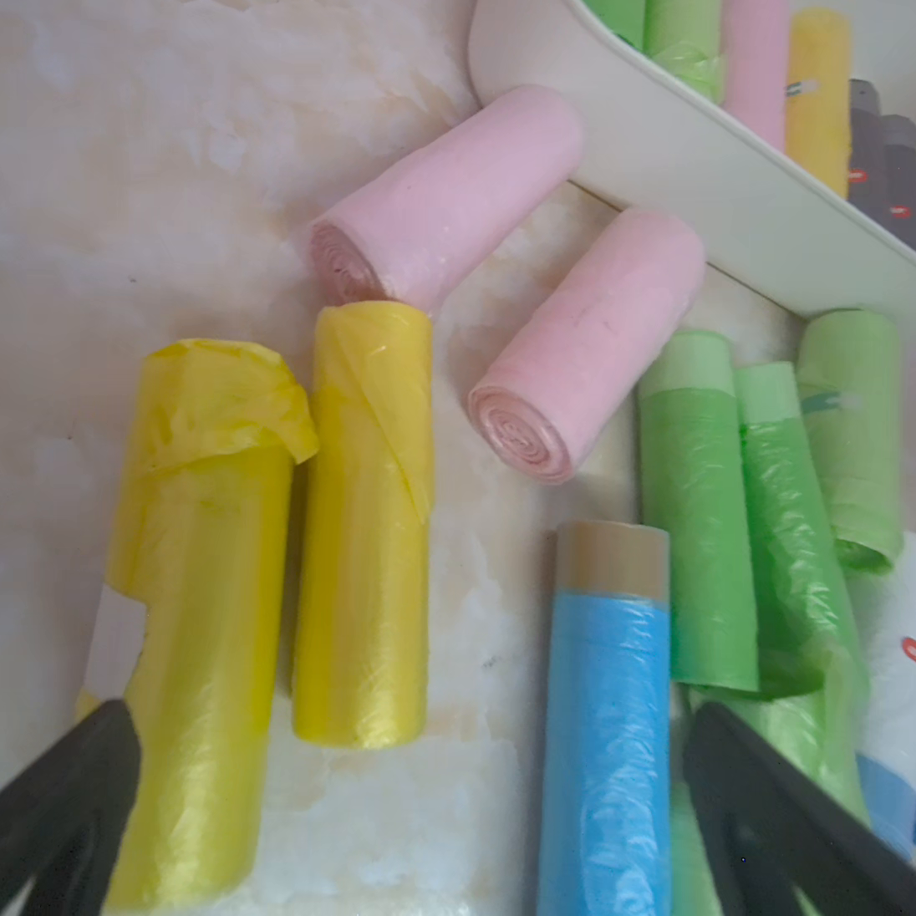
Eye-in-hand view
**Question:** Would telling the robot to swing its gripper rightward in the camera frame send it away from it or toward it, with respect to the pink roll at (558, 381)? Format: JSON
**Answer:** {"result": "toward it"}

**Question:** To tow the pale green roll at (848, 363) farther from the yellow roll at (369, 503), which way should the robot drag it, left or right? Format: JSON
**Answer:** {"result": "right"}

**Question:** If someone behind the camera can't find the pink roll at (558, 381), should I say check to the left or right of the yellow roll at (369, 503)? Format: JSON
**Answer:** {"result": "right"}

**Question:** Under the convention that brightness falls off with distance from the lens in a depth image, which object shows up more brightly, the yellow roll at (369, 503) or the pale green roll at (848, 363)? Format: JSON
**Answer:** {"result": "the yellow roll"}

